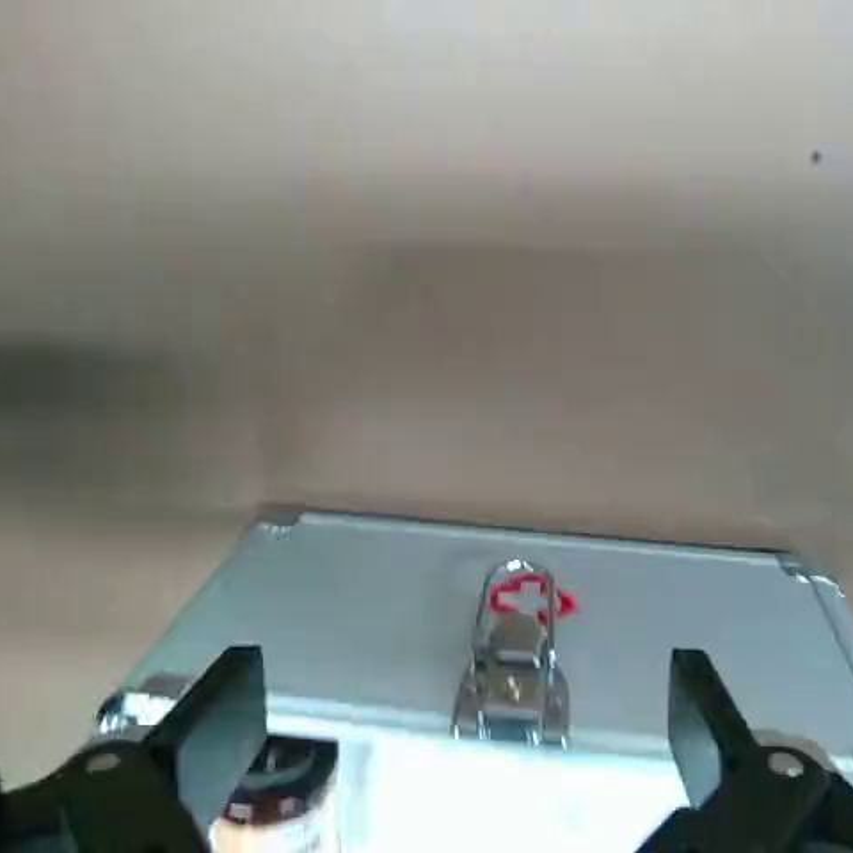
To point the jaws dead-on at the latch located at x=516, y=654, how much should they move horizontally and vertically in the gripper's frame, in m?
right: 0.010 m and down: 0.025 m
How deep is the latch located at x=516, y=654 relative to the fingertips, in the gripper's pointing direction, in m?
0.058 m
